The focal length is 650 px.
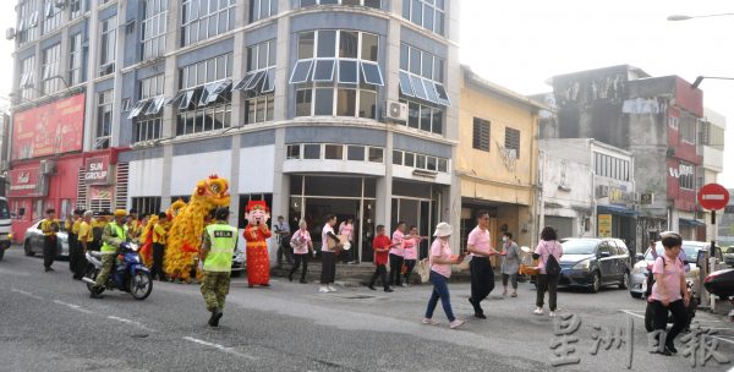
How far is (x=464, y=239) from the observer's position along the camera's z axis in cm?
2814

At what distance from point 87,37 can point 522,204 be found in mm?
24738

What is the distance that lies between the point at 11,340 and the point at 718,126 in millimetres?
51803

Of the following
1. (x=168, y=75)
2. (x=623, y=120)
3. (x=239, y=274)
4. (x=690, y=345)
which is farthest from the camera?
(x=623, y=120)

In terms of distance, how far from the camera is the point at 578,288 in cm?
1989

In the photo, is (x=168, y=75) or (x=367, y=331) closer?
(x=367, y=331)

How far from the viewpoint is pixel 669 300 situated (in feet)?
27.5

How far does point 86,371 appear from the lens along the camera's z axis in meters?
6.52

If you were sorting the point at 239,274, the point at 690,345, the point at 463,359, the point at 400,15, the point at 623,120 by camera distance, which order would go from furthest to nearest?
the point at 623,120, the point at 400,15, the point at 239,274, the point at 690,345, the point at 463,359

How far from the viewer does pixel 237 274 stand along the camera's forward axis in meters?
19.0

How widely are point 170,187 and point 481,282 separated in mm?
19355

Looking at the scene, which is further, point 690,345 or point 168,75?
point 168,75

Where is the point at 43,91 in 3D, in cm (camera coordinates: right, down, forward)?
(-1971, -577, 3969)

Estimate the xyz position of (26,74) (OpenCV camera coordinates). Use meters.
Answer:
(-21.91, -7.20, 41.91)

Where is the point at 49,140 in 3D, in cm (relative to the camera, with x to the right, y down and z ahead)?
(-1818, -263, 3731)

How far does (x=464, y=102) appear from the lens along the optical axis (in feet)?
86.9

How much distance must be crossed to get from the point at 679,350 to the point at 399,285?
9.92 metres

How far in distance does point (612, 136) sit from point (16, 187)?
37099 millimetres

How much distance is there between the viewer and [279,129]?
22.3m

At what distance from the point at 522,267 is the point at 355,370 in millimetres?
7695

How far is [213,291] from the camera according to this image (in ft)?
30.7

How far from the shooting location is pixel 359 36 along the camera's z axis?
22078mm

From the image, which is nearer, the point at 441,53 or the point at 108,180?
the point at 441,53
